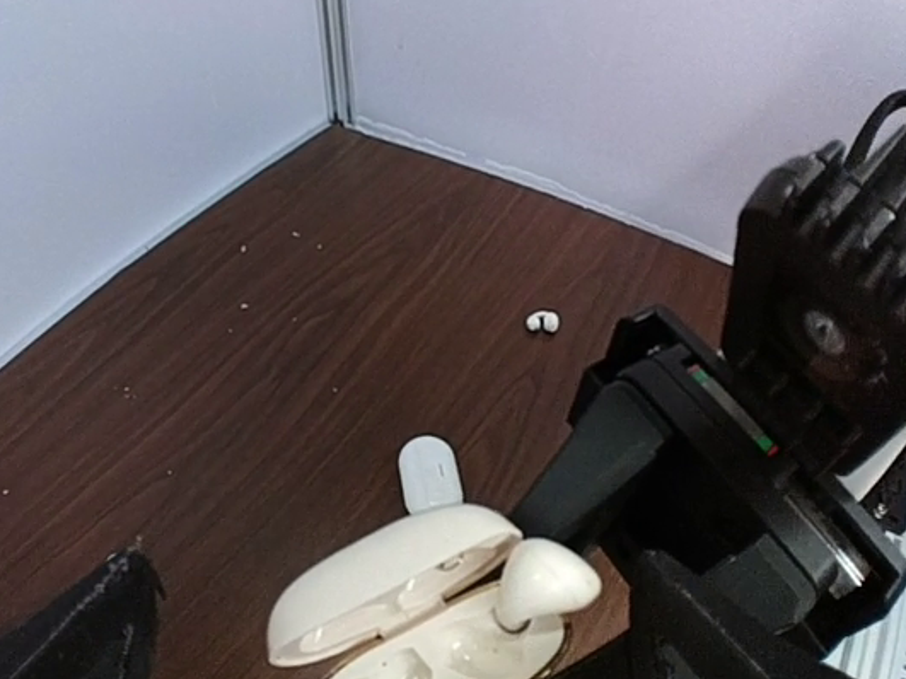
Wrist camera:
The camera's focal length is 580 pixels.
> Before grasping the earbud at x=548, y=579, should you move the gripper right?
yes
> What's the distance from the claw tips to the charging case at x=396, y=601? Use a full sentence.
Measured at the fingertips, my distance to the charging case at x=396, y=601 is 0.7 centimeters.
